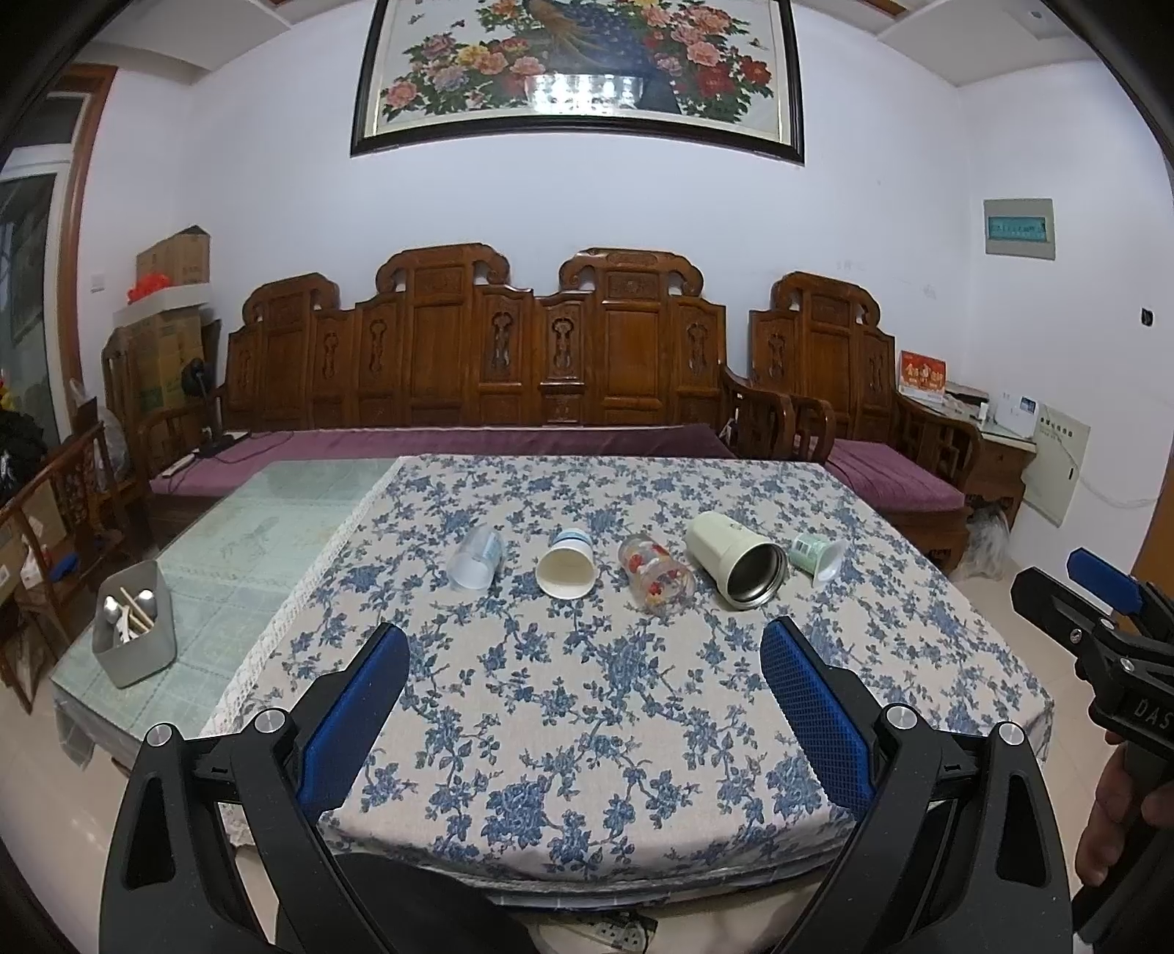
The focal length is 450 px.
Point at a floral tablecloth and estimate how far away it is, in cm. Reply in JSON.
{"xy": [587, 704], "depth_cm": 39.2}
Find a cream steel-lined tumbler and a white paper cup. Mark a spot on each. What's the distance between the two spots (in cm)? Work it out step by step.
Cream steel-lined tumbler: at (736, 559), depth ~ 49.1 cm
White paper cup: at (565, 565), depth ~ 52.6 cm
Offset in the image plane ~ 19.5 cm
Depth offset = 52.6 - 49.1 = 3.5 cm
Distance = sqrt(offset in the image plane**2 + depth offset**2) = sqrt(19.5**2 + 3.5**2) = 19.8 cm
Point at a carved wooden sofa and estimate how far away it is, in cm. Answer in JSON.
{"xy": [469, 366], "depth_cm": 154.8}
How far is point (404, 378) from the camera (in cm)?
154.8
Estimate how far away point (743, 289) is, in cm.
152.2
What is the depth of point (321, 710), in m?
0.072
